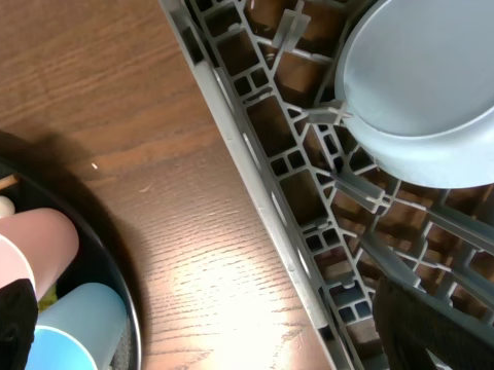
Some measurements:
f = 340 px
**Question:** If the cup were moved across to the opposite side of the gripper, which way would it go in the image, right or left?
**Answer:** Right

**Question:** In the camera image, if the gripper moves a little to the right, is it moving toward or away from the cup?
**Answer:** Away from

